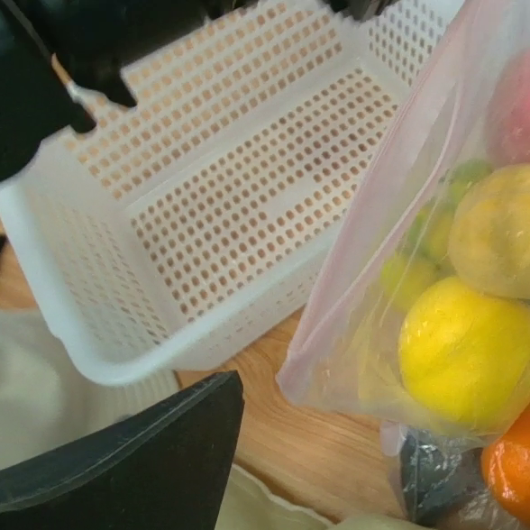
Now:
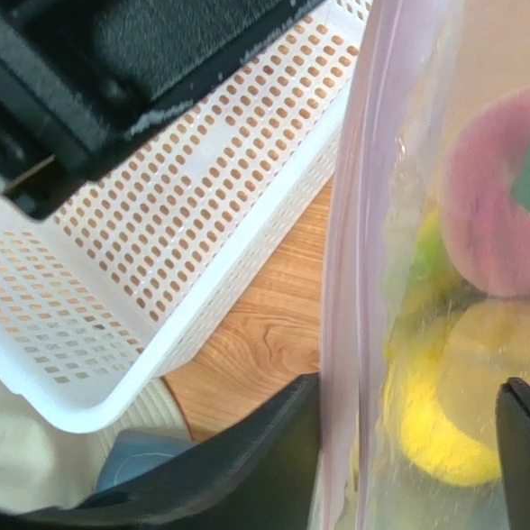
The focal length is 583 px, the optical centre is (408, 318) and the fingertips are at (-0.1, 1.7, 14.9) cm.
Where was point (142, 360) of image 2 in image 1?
[169, 344]
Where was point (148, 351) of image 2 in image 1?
[175, 339]
